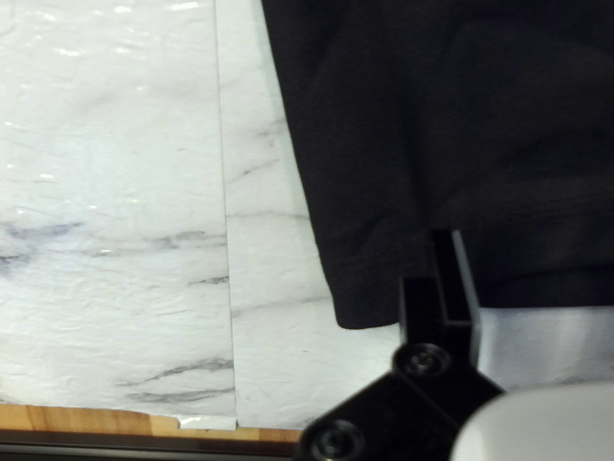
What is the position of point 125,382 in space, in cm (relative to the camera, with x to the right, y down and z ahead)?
(-7.0, 6.0, 24.3)

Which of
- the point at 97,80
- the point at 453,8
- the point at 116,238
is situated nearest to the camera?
the point at 453,8

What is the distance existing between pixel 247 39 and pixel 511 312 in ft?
0.420

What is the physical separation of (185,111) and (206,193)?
2.8cm

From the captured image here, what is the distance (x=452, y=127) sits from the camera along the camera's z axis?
6.94 inches

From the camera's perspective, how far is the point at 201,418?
0.810ft

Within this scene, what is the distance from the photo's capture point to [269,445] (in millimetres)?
255

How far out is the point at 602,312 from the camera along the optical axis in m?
0.205

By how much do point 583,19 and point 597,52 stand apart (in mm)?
10

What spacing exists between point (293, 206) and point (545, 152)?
0.082 m

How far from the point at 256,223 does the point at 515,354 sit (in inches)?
4.22

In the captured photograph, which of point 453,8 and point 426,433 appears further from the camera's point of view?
point 453,8

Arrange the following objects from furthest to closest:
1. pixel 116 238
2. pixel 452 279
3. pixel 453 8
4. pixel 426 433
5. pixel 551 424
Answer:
pixel 116 238 > pixel 453 8 > pixel 452 279 > pixel 426 433 > pixel 551 424

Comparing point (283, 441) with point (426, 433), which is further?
point (283, 441)

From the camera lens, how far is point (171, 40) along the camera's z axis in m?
0.181

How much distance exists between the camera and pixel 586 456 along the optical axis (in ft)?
0.218

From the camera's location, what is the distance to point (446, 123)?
176 millimetres

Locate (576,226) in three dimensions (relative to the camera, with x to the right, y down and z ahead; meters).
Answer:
(0.086, -0.001, 0.183)

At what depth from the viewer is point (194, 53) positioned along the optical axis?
0.182 m

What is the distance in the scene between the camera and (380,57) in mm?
170

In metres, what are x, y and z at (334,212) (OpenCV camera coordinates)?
(0.009, -0.006, 0.186)

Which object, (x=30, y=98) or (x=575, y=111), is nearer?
(x=575, y=111)

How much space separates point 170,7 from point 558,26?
10.9cm
